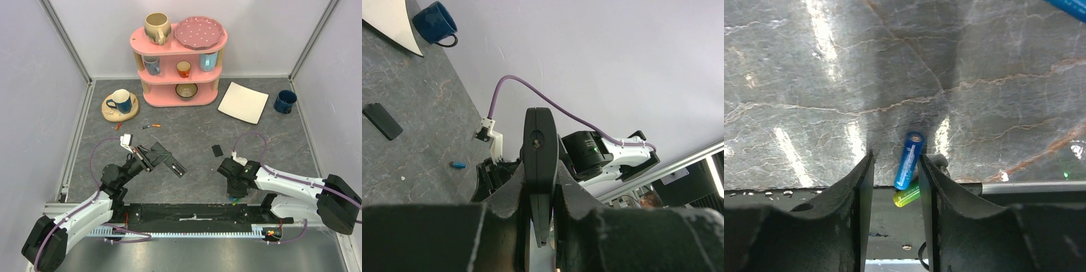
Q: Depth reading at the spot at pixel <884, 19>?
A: Its depth is about 10cm.
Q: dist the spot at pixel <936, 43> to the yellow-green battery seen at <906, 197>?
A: ~10cm
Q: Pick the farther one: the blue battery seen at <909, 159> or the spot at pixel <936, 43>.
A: The blue battery seen at <909, 159> is deeper.
